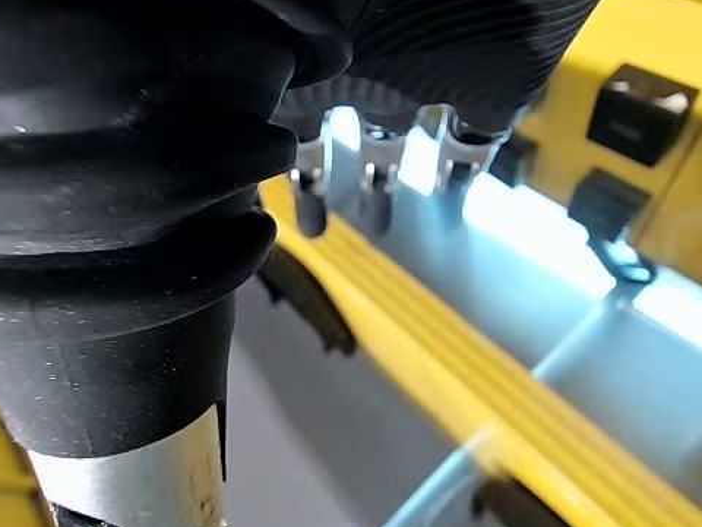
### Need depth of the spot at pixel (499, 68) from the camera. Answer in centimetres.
The camera is 11.3 cm from the spot at pixel (499, 68).

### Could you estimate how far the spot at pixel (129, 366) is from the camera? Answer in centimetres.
Estimated at 7.5 cm.

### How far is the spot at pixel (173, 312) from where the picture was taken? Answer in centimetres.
About 6.4 cm.

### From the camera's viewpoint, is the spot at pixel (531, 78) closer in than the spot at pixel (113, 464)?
no

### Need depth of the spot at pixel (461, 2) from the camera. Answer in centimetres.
The spot at pixel (461, 2) sits about 9.0 cm away.

